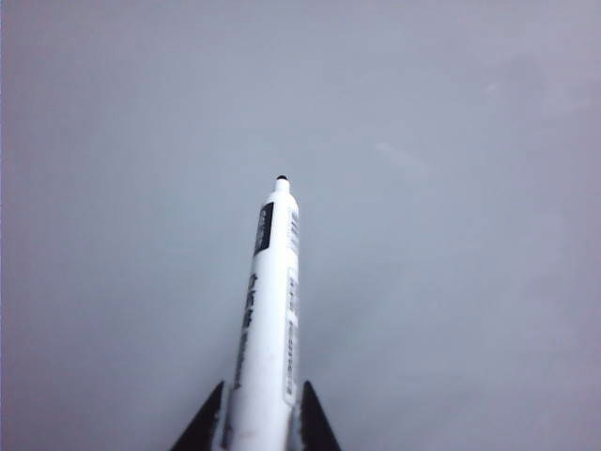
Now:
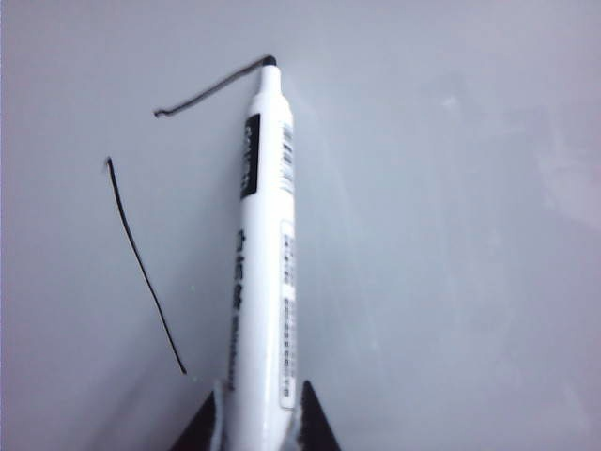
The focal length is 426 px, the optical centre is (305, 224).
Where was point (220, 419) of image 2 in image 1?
on the gripper
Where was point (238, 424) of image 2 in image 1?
moved
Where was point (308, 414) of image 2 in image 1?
on the gripper
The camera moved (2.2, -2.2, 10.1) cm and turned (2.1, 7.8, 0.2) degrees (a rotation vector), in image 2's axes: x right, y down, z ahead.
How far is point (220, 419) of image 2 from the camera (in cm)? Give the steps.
In image 1: it moves with the camera, so can't triangulate
Depth by eye ≈ 8.2 cm
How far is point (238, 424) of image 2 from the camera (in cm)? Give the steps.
In image 1: it moved, so can't triangulate
Depth by eye ≈ 8.0 cm
